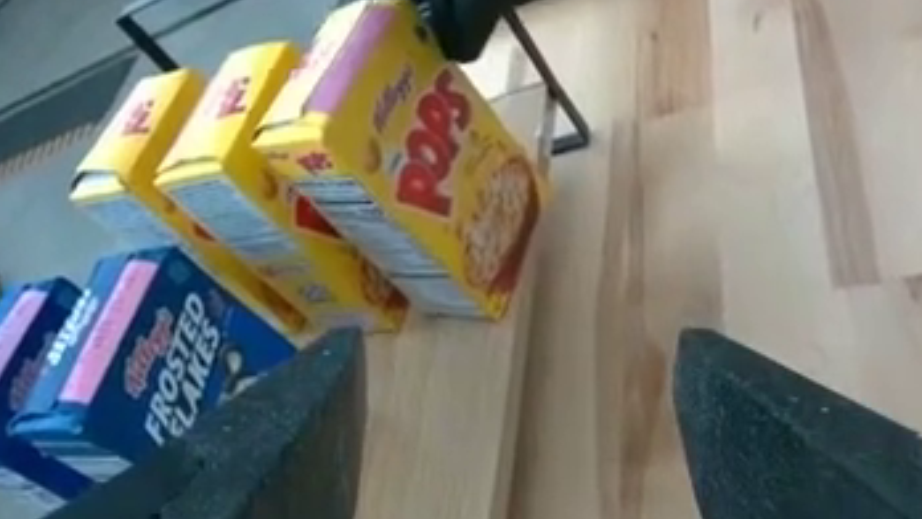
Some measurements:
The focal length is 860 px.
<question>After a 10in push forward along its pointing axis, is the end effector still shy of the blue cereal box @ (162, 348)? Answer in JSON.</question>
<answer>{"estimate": false}</answer>
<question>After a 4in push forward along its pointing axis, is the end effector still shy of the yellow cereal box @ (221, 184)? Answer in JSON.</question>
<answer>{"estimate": true}</answer>
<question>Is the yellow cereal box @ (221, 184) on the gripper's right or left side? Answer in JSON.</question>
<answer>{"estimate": "left"}</answer>
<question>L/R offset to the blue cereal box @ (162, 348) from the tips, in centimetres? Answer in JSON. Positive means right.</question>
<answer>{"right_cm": -10.7}</answer>
